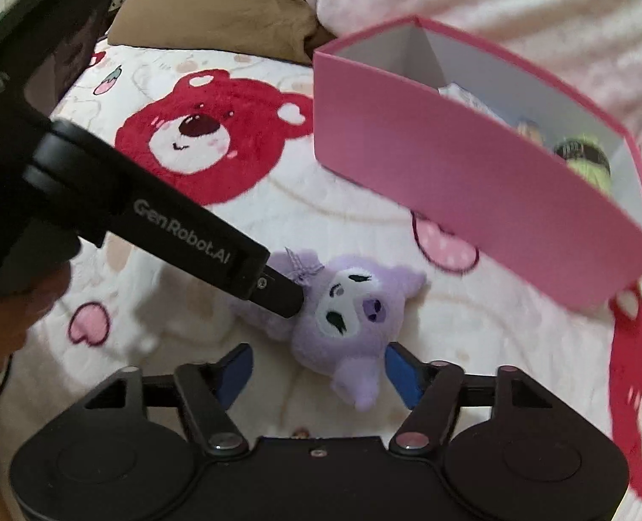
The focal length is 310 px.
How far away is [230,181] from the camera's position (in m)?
0.270

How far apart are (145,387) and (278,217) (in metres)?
0.188

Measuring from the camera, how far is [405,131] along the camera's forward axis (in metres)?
0.202

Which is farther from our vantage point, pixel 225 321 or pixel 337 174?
pixel 337 174

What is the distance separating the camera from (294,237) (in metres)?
0.240

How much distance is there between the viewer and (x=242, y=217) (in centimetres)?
24.9

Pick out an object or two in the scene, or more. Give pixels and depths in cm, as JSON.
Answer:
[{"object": "brown cushion", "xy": [212, 23], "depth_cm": 39.9}, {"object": "pink box", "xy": [470, 184], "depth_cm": 20.0}]

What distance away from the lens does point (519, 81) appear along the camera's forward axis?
267 millimetres

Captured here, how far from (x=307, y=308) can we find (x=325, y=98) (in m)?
0.158

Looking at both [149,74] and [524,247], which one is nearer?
[524,247]

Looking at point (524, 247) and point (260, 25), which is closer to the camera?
point (524, 247)

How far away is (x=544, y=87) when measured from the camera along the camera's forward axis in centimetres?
25.1

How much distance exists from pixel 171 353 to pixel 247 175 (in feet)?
0.549

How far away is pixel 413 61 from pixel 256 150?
0.231 m

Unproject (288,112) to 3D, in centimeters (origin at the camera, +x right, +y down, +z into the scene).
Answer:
(-3.6, -16.7, 32.8)

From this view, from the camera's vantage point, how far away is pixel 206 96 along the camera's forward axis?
34.9 cm

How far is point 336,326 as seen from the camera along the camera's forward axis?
0.154 meters

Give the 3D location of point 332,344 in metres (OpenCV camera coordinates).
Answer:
(0.006, 0.041, 0.153)
